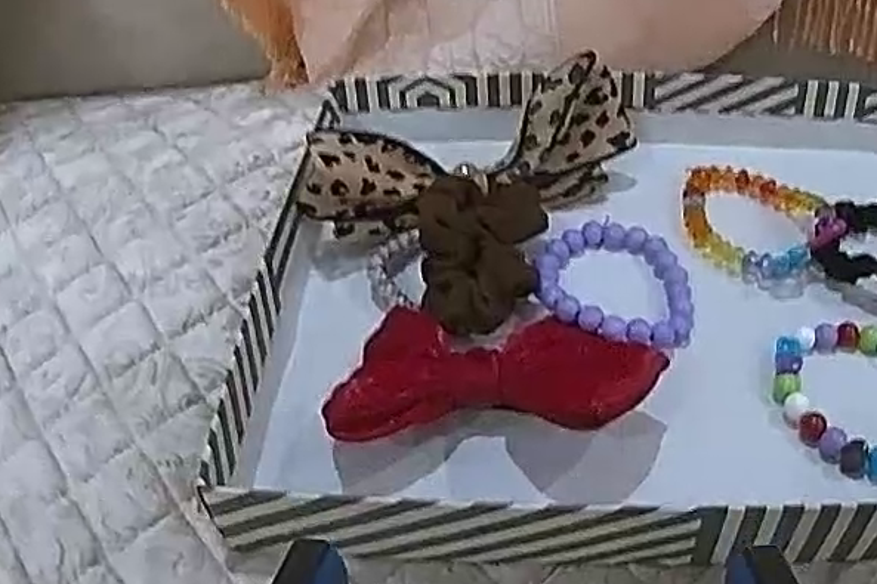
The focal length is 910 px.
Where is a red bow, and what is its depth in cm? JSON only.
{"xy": [555, 368], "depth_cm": 29.7}
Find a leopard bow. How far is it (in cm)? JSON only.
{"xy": [358, 182], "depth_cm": 34.4}
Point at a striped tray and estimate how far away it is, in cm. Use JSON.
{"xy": [259, 496], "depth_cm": 25.2}
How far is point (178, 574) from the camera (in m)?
0.27
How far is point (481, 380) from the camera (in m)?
0.30
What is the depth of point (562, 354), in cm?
30.2
